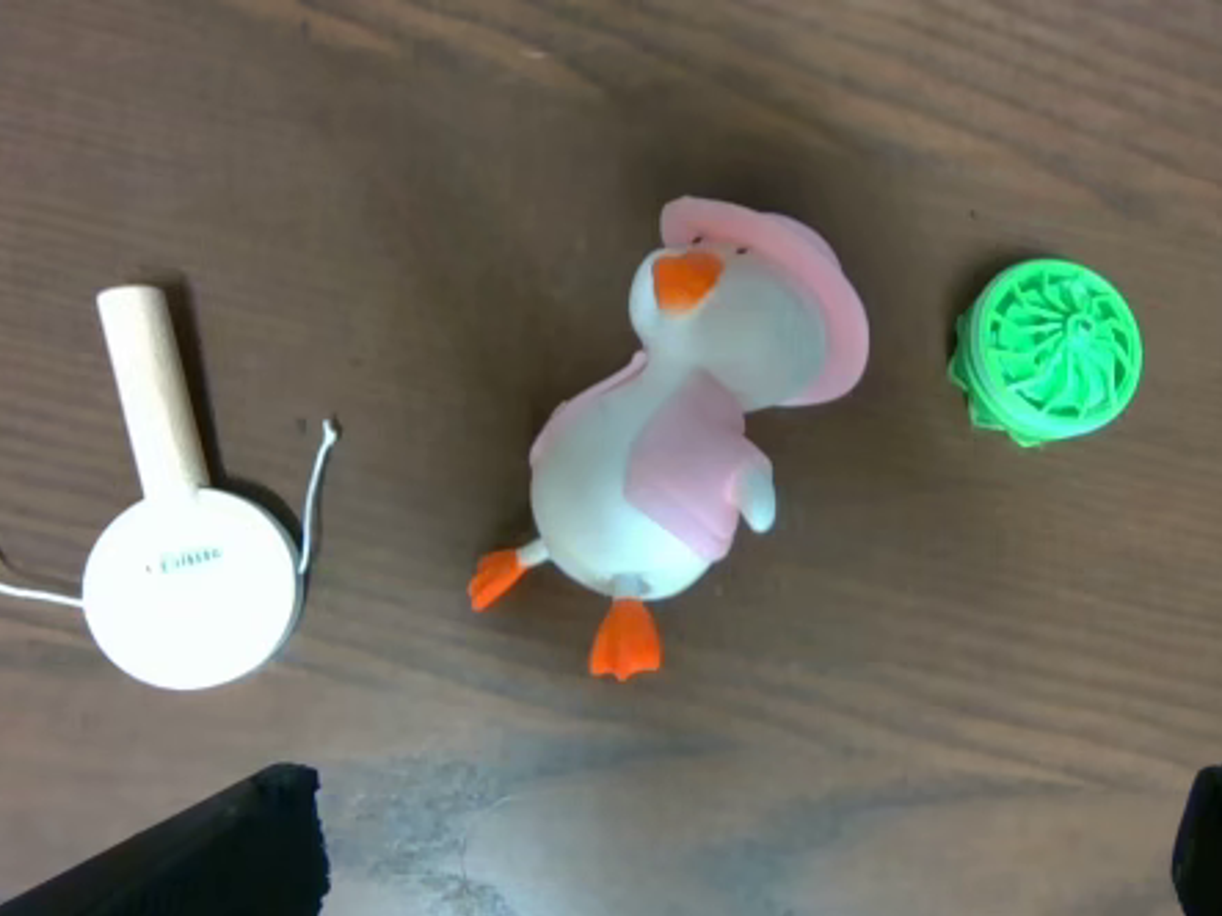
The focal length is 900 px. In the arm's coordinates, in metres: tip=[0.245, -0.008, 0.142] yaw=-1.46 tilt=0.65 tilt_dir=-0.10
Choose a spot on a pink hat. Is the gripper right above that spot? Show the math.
Pink hat: at (696, 219)
Going straight down, the gripper lands at: (643, 716)
Error right in the picture: about 0.007 m
Error up in the picture: about 0.124 m
Picture right, in the arm's axes = (cos(yaw), sin(yaw)) = (cos(-1.46), sin(-1.46)) = (0.111, -0.994)
Picture up, in the arm's axes = (-sin(yaw), cos(yaw)) = (0.994, 0.111)
Move = error right * picture right + error up * picture up = 0.007 * (0.111, -0.994) + 0.124 * (0.994, 0.111) = (0.124, 0.007) m
Goal = tip + move = (0.245, -0.008) + (0.124, 0.007) = (0.369, -0.001) m
Distance to move = sqrt(0.124^2 + 0.007^2) = 0.124 m
Lined up (within 0.02 m)? 0.124 >= 0.02, so no
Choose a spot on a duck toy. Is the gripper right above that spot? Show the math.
Duck toy: at (649, 470)
Going straight down, the gripper lands at: (643, 716)
Error right in the picture: about -0.003 m
Error up in the picture: about 0.059 m
Picture right, in the arm's axes = (cos(yaw), sin(yaw)) = (cos(-1.46), sin(-1.46)) = (0.111, -0.994)
Picture up, in the arm's axes = (-sin(yaw), cos(yaw)) = (0.994, 0.111)
Move = error right * picture right + error up * picture up = -0.003 * (0.111, -0.994) + 0.059 * (0.994, 0.111) = (0.058, 0.010) m
Goal = tip + move = (0.245, -0.008) + (0.058, 0.010) = (0.303, 0.002) m
Distance to move = sqrt(0.058^2 + 0.010^2) = 0.059 m
Lined up (within 0.02 m)? 0.059 >= 0.02, so no
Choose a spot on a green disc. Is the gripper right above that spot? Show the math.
Green disc: at (1046, 360)
Going straight down, the gripper lands at: (643, 716)
Error right in the picture: about 0.109 m
Error up in the picture: about 0.100 m
Picture right, in the arm's axes = (cos(yaw), sin(yaw)) = (cos(-1.46), sin(-1.46)) = (0.111, -0.994)
Picture up, in the arm's axes = (-sin(yaw), cos(yaw)) = (0.994, 0.111)
Move = error right * picture right + error up * picture up = 0.109 * (0.111, -0.994) + 0.100 * (0.994, 0.111) = (0.111, -0.097) m
Goal = tip + move = (0.245, -0.008) + (0.111, -0.097) = (0.356, -0.105) m
Distance to move = sqrt(0.111^2 + (-0.097)^2) = 0.147 m
Lined up (within 0.02 m)? 0.147 >= 0.02, so no
